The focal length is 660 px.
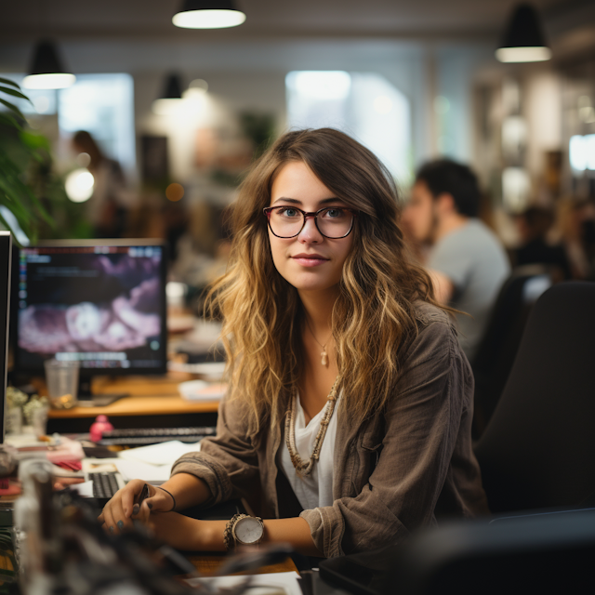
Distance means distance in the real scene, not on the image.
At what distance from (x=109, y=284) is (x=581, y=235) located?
163 inches

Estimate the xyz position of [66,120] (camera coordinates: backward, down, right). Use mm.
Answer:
(-8609, -2323, -3031)

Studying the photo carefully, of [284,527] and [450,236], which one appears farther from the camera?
[450,236]

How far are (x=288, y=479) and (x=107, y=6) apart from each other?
608cm

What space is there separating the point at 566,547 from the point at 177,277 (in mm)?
5341

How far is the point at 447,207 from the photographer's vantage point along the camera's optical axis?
3330mm

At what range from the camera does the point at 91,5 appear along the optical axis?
20.3 ft

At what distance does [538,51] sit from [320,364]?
3838mm

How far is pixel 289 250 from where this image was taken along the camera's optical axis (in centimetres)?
131

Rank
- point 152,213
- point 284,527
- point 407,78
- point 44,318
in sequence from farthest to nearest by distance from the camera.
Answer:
point 407,78
point 152,213
point 44,318
point 284,527

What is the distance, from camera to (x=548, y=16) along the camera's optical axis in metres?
6.75

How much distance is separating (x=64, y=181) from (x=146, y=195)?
16.2 ft

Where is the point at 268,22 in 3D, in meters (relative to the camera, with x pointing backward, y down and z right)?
(-6.86, -2.87, -0.31)

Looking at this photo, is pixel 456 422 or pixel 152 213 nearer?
pixel 456 422

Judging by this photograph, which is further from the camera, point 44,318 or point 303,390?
point 44,318

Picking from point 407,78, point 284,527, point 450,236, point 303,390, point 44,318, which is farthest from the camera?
point 407,78

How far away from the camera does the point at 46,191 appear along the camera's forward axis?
9.81 feet

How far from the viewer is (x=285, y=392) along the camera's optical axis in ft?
4.63

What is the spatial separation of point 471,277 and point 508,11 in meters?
4.57

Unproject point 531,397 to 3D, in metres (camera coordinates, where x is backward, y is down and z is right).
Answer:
(-1.41, 0.22, 0.50)

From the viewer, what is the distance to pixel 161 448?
167cm

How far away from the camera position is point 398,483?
1150 millimetres

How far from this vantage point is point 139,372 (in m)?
2.18
